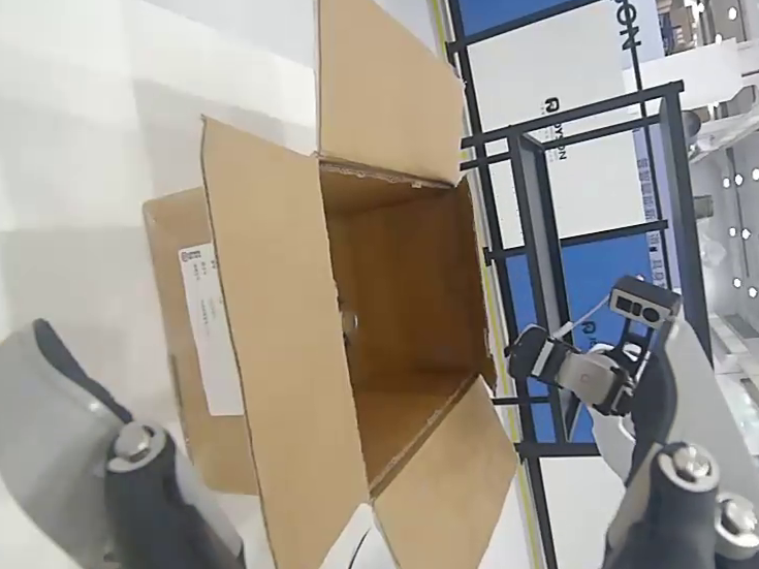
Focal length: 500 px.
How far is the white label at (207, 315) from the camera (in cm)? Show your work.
Real size ≈ 12.8 cm
Opposite edges: (194, 246), (227, 415)
Size in the image = √((227 − 194)² + (415 − 246)²) = 172 px
Depth = focal length × real size ÷ size in the image = 500 × 12.8 ÷ 172 = 37.2 cm
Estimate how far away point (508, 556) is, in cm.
299.5
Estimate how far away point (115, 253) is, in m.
0.349
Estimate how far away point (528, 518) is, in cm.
345.1
